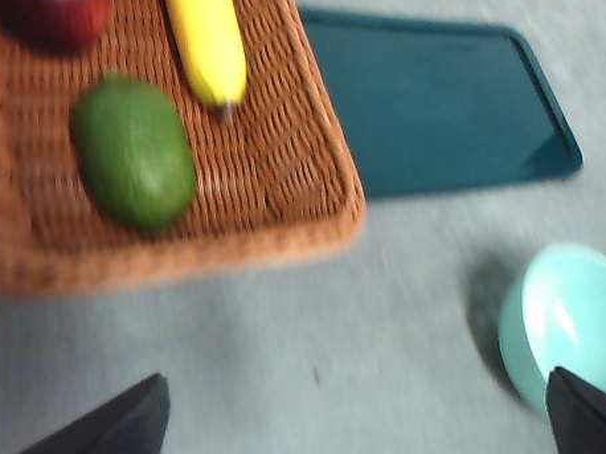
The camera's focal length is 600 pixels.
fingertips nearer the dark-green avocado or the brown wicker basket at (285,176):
the dark-green avocado
